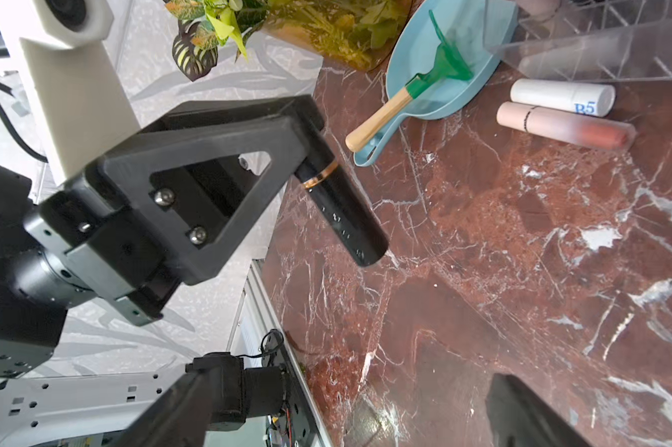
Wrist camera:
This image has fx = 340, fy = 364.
**Based on the wrist camera, what up or down move of the end effector aligns it with the black lipstick at (340,216)?**
1.1 centimeters up.

**How far do I need to slide sideways to line up with the black lipstick at (340,216)?**
0.3 centimeters left.

**In the direction the gripper is pointing, how far off is the black lipstick at (340,216)?**
6.9 centimeters.

